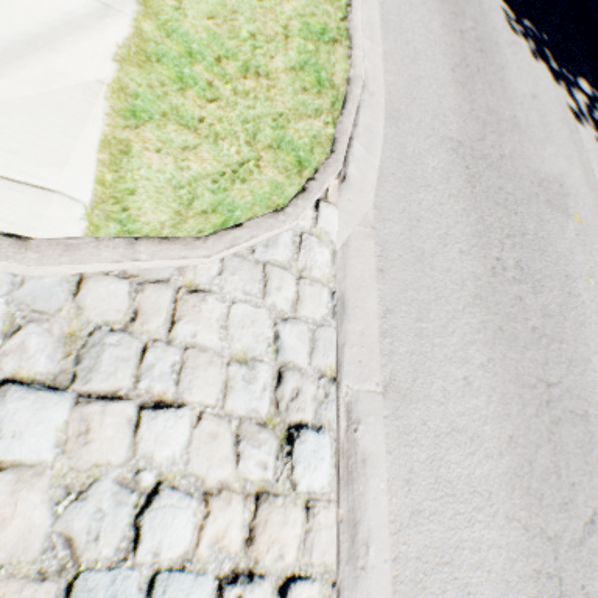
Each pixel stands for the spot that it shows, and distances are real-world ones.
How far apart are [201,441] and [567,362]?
3.70 metres

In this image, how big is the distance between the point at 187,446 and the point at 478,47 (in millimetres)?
6927

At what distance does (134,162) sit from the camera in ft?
9.97

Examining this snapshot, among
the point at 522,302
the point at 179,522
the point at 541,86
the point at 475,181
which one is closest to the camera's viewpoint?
the point at 179,522

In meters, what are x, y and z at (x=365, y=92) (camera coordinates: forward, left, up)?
(4.86, -0.68, 2.10)

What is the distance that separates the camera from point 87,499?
2.31 m

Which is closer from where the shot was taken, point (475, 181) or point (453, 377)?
point (453, 377)

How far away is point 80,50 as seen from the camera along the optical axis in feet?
10.4

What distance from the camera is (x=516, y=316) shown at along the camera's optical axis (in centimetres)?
457

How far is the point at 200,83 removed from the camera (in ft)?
11.8

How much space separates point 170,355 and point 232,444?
1.88 ft

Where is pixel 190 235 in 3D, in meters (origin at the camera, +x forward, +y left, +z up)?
(3.03, 0.65, 0.39)

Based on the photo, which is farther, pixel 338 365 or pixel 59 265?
pixel 338 365

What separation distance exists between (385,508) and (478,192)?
348 cm

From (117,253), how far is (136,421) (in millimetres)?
894

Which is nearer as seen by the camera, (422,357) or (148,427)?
(148,427)

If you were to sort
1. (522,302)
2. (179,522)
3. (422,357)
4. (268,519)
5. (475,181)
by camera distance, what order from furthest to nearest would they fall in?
(475,181) → (522,302) → (422,357) → (268,519) → (179,522)

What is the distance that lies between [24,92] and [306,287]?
6.66ft

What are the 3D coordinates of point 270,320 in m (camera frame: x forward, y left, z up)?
(3.16, 0.17, -0.12)

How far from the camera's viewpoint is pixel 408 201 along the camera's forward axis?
4436mm

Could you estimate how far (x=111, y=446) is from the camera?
2.44 m

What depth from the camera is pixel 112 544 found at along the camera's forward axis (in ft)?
7.54

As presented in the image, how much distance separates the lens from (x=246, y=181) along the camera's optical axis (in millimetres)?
3433
